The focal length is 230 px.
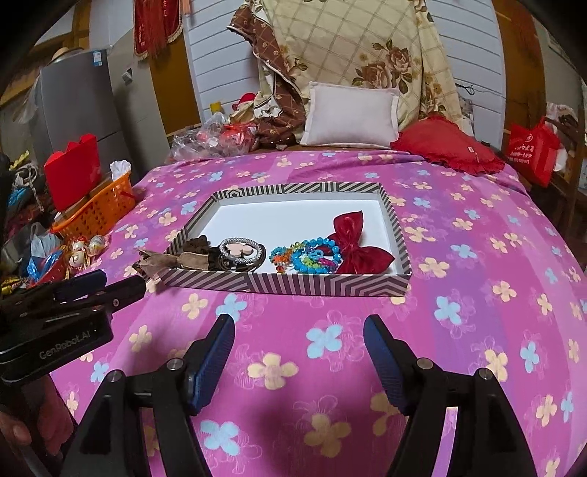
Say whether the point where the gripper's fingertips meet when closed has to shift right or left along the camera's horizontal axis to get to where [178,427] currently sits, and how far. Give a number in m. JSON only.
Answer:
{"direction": "left", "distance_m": 0.035}

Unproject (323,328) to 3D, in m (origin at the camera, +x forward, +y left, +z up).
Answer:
(0.225, -0.028, -0.070)

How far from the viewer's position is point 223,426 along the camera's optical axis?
0.156 metres

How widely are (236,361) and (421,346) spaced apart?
0.186 meters

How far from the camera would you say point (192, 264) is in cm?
28.0

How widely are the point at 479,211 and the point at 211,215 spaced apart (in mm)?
554

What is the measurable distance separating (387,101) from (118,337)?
120.1 cm

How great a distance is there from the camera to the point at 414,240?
1.010 ft

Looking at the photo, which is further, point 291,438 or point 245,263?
point 245,263

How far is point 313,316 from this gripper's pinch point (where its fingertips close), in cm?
11.3

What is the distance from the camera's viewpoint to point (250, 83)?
36.72 inches

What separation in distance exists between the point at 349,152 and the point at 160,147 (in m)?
1.435

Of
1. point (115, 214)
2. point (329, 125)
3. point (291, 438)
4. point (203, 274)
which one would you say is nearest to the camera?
point (291, 438)

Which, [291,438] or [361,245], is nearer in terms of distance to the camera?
[291,438]

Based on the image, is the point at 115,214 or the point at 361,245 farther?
the point at 115,214

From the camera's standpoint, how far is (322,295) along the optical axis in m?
0.257

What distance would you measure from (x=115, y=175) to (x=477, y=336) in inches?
35.00

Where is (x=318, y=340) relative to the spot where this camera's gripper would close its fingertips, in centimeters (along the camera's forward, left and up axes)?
(8.6, -2.2, -4.3)

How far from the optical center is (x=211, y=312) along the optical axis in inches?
10.13

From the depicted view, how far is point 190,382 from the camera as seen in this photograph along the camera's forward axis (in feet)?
0.219

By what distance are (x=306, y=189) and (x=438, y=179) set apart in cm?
35.6

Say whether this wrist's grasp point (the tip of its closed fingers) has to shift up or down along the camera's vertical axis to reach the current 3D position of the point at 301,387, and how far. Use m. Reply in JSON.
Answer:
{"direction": "down", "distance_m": 0.078}

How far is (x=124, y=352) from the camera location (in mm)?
216

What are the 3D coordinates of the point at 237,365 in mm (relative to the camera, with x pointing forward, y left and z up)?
(204, 58, -104)

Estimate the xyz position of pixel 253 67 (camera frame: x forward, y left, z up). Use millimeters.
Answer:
(865, 224, 1028)

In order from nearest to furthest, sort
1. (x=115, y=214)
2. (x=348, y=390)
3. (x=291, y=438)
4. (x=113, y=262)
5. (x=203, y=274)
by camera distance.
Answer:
(x=291, y=438) < (x=348, y=390) < (x=203, y=274) < (x=113, y=262) < (x=115, y=214)

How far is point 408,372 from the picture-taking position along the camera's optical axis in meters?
0.070
